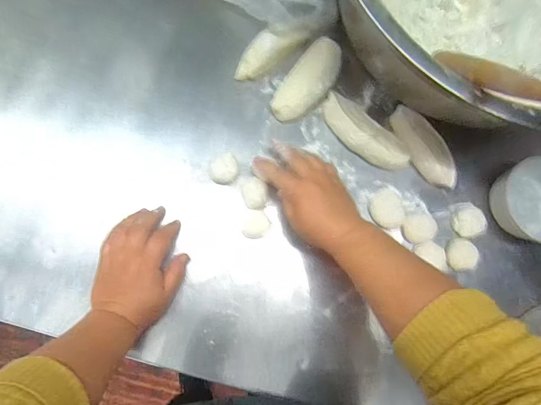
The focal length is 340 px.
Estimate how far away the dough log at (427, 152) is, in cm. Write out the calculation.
Edges: (399, 104), (450, 189)
Actual size: about 13.9 cm
Size in pixels = sqrt((450 - 399)^2 + (189 - 104)^2) = 99 px
Depth = focal length * actual size / size in pixels = 340 * 13.9 / 99 = 47.7 cm
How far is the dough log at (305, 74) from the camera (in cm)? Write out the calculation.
Edges: (337, 44), (279, 121)
Actual size: about 13.4 cm
Size in pixels = sqrt((337 - 279)^2 + (121 - 44)^2) = 96 px
Depth = focal length * actual size / size in pixels = 340 * 13.4 / 96 = 47.5 cm
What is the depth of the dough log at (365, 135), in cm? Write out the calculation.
Edges: (325, 99), (404, 168)
Actual size: about 14.5 cm
Size in pixels = sqrt((404 - 325)^2 + (168 - 99)^2) = 105 px
Depth = focal length * actual size / size in pixels = 340 * 14.5 / 105 = 47.0 cm
